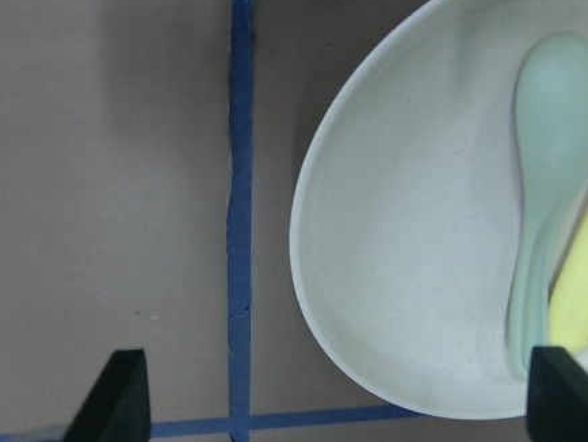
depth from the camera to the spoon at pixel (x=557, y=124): 23.9 centimeters
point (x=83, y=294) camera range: 26.0 centimeters
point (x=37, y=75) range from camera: 21.7 centimeters
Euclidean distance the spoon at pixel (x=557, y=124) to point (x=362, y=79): 8.1 centimeters
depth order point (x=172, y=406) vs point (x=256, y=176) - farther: point (x=172, y=406)
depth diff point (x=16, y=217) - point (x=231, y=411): -6.2 centimeters
